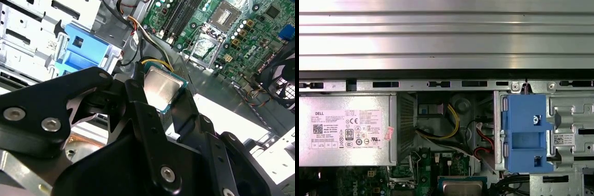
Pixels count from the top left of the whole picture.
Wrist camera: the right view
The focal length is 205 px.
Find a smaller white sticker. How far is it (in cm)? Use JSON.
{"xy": [565, 139], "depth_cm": 22.0}
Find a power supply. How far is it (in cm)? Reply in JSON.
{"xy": [343, 130], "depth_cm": 22.0}
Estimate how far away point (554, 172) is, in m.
0.22
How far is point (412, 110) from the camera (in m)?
0.33
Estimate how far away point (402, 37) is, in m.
0.20
